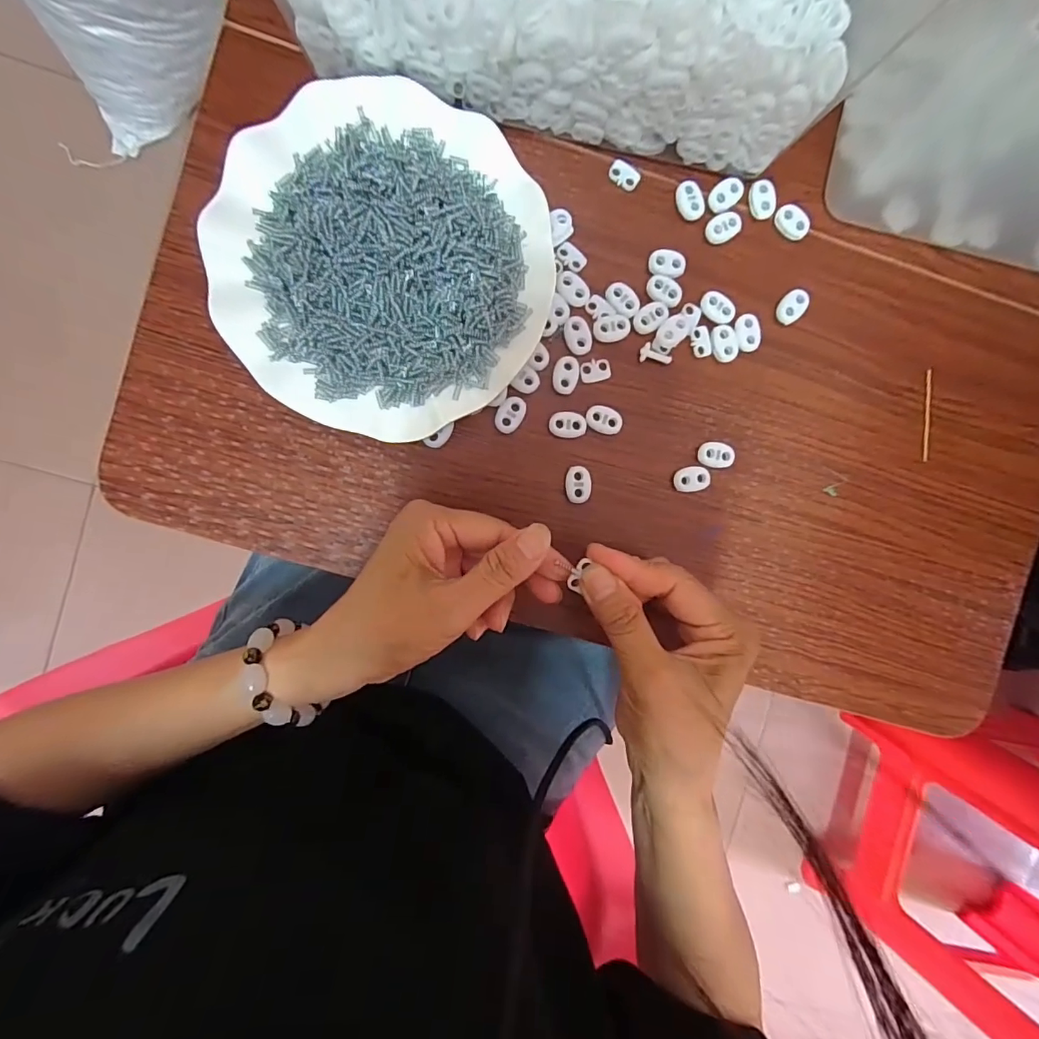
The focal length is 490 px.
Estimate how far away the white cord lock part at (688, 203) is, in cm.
29.9
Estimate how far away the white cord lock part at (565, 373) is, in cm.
29.8
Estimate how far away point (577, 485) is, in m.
0.298
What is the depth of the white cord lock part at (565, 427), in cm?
29.8
